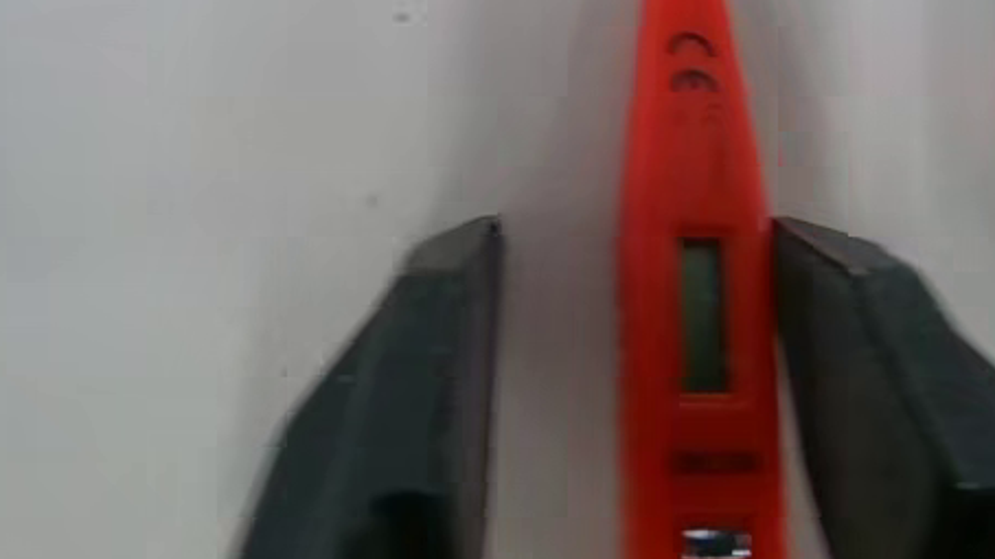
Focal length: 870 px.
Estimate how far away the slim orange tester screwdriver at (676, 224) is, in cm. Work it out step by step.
Real size: about 1.8 cm
Opposite edges: (621, 226), (770, 223)
Size in the image = sqrt((770 - 621)^2 + (226 - 223)^2) = 149 px
Distance from the camera = focal length * real size / size in the image = 870 * 1.8 / 149 = 10.5 cm
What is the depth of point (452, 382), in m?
0.073
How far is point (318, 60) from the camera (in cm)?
10.7
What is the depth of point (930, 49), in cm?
11.2
